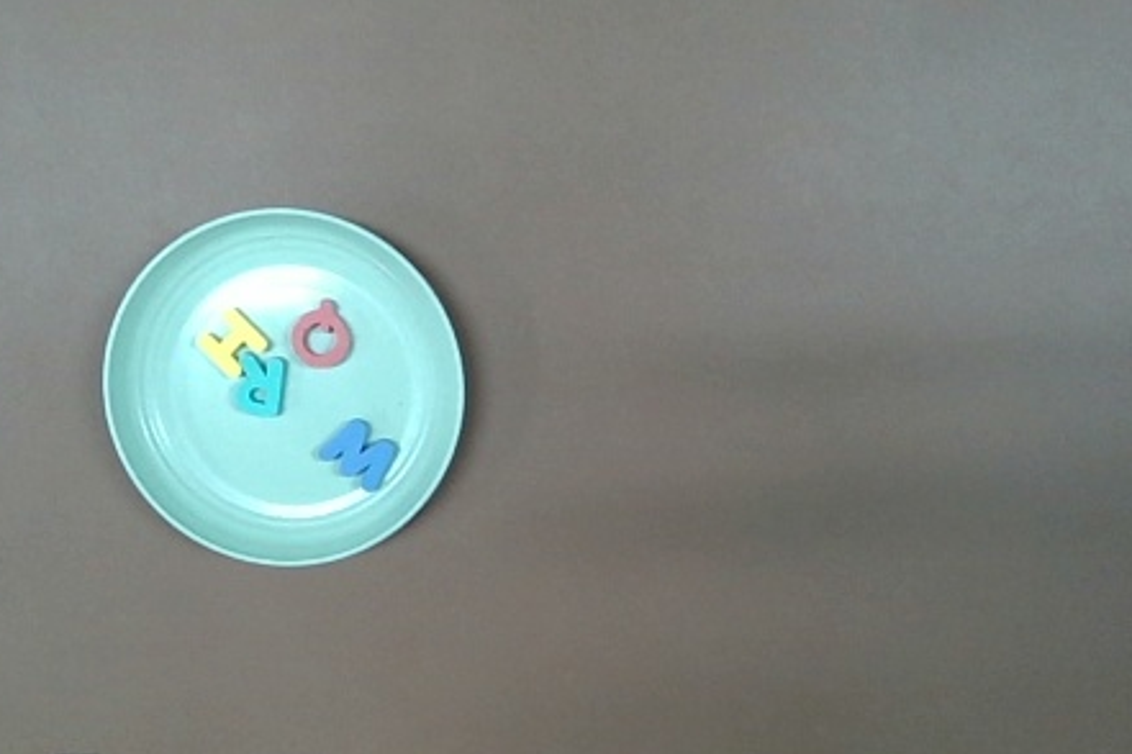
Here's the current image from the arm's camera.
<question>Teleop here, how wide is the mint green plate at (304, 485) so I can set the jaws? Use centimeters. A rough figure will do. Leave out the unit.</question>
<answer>20</answer>
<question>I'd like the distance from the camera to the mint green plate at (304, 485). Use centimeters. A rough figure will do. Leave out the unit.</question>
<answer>58</answer>
